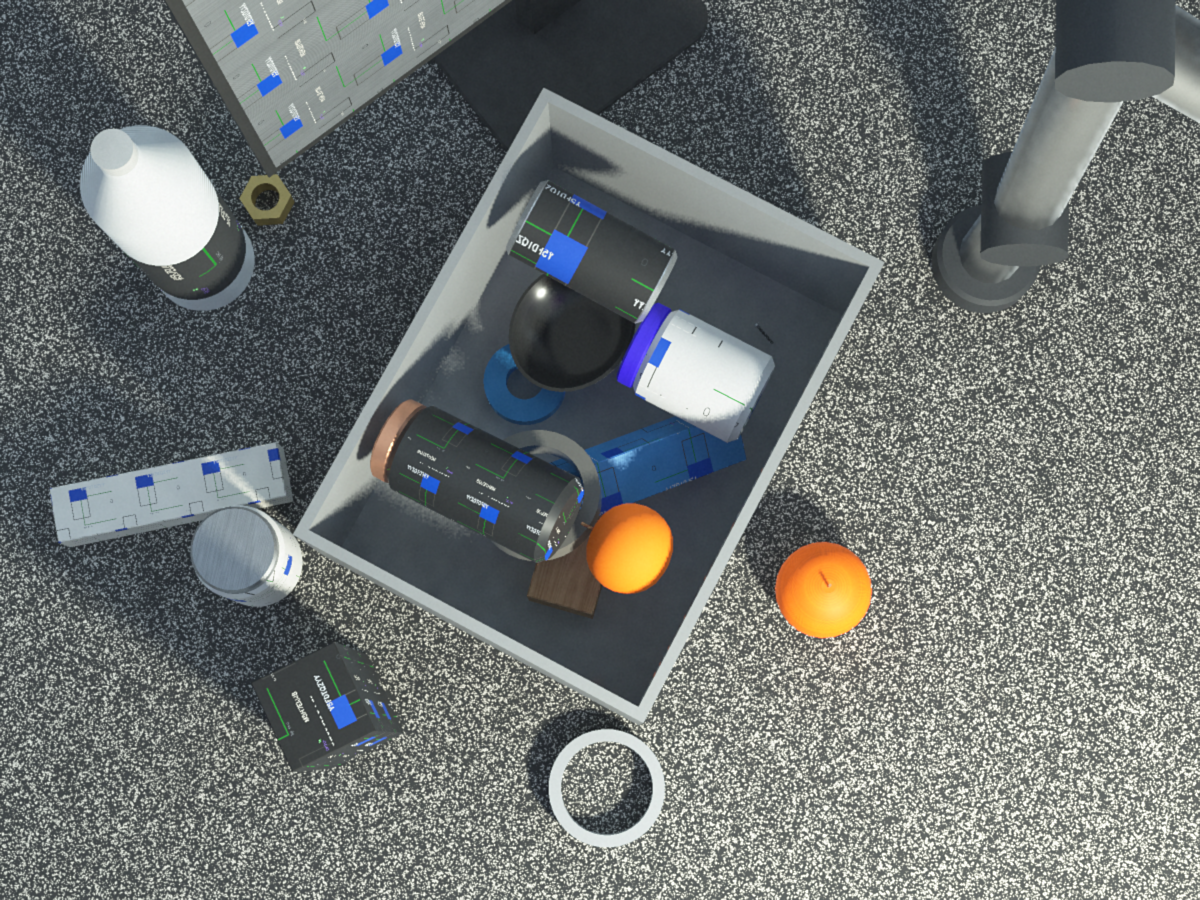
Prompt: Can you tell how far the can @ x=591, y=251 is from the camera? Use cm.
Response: ~145 cm

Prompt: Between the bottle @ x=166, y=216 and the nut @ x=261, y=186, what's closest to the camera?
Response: the bottle

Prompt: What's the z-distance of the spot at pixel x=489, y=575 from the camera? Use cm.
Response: ~159 cm

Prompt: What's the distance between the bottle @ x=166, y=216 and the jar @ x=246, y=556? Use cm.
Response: ~27 cm

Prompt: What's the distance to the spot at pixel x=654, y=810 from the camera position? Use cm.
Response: ~154 cm

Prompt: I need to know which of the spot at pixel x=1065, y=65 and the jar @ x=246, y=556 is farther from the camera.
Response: the jar @ x=246, y=556

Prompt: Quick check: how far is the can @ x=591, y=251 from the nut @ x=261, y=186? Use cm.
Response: ~35 cm

